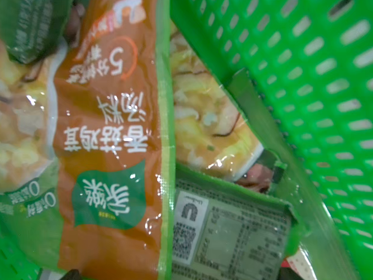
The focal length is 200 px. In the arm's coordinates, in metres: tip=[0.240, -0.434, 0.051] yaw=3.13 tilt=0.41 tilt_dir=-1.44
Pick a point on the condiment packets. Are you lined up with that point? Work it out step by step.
Condiment packets: pixel (108, 146)
Spot straight below the gripper: (179, 279)
Gap right in the image ~ -0.028 m
Gap up in the image ~ 0.059 m
Image right, in the arm's axes = (cos(yaw), sin(yaw)) = (cos(3.13), sin(3.13)) = (-1.000, 0.012)
Image up, in the arm's axes = (-sin(yaw), cos(yaw)) = (-0.012, -1.000)
Move = gap right * image right + gap up * image up = -0.028 * (-1.000, 0.012) + 0.059 * (-0.012, -1.000) = (0.027, -0.059) m
New position = tip + move = (0.240, -0.434) + (0.027, -0.059) = (0.267, -0.493) m
Length of the move = sqrt(0.027**2 + (-0.059)**2) = 0.065 m
Lined up (within 0.02 m)? 0.065 >= 0.02, so no
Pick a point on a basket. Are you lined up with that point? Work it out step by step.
Basket: pixel (362, 115)
Spot straight below the gripper: (179, 279)
Gap right in the image ~ 0.061 m
Gap up in the image ~ 0.068 m
Image right, in the arm's axes = (cos(yaw), sin(yaw)) = (cos(3.13), sin(3.13)) = (-1.000, 0.012)
Image up, in the arm's axes = (-sin(yaw), cos(yaw)) = (-0.012, -1.000)
Move = gap right * image right + gap up * image up = 0.061 * (-1.000, 0.012) + 0.068 * (-0.012, -1.000) = (-0.062, -0.067) m
New position = tip + move = (0.240, -0.434) + (-0.062, -0.067) = (0.178, -0.501) m
Length of the move = sqrt((-0.062)**2 + (-0.067)**2) = 0.091 m
Lined up (within 0.02 m)? 0.091 >= 0.02, so no
